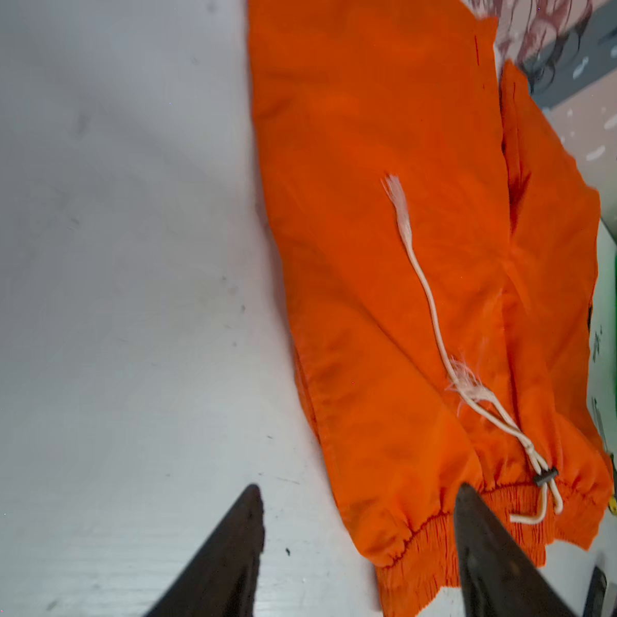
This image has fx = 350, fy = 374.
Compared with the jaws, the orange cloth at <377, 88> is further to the right in the image.
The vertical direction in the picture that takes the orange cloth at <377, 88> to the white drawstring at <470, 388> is down.
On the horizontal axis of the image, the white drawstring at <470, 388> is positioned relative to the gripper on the right.
